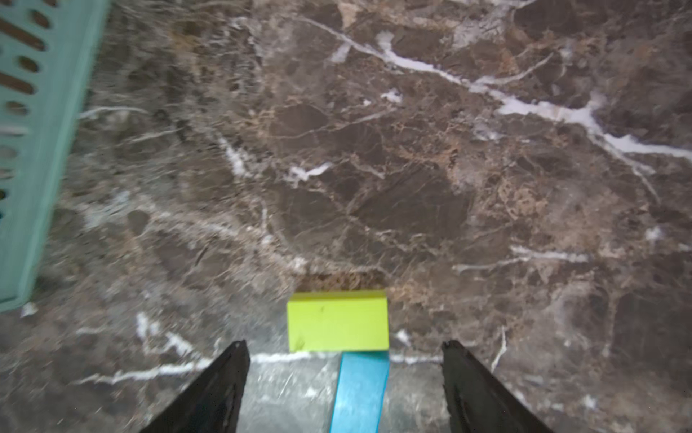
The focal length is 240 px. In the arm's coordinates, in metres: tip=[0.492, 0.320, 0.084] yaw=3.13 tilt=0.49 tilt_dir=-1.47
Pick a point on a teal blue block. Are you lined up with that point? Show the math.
Teal blue block: pixel (363, 373)
Where the gripper would land: (349, 310)
Error right in the picture ≈ 0.008 m
Error up in the picture ≈ -0.036 m
Picture right, in the arm's axes = (cos(yaw), sin(yaw)) = (cos(3.13), sin(3.13)) = (-1.000, 0.012)
Picture up, in the arm's axes = (-sin(yaw), cos(yaw)) = (-0.012, -1.000)
Move = error right · picture right + error up · picture up = 0.008 · (-1.000, 0.012) + (-0.036) · (-0.012, -1.000) = (-0.008, 0.036) m
New position = tip + move = (0.492, 0.320) + (-0.008, 0.036) = (0.484, 0.356) m
Distance to move = √((-0.008)² + 0.036²) = 0.037 m
Lined up (within 0.02 m)? 0.037 ≥ 0.02, so no
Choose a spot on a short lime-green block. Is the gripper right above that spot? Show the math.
Short lime-green block: pixel (335, 320)
Where the gripper would land: (349, 310)
Error right in the picture ≈ -0.009 m
Error up in the picture ≈ -0.006 m
Picture right, in the arm's axes = (cos(yaw), sin(yaw)) = (cos(3.13), sin(3.13)) = (-1.000, 0.012)
Picture up, in the arm's axes = (-sin(yaw), cos(yaw)) = (-0.012, -1.000)
Move = error right · picture right + error up · picture up = -0.009 · (-1.000, 0.012) + (-0.006) · (-0.012, -1.000) = (0.009, 0.006) m
New position = tip + move = (0.492, 0.320) + (0.009, 0.006) = (0.501, 0.326) m
Distance to move = √(0.009² + 0.006²) = 0.011 m
Lined up (within 0.02 m)? 0.011 < 0.02, so yes
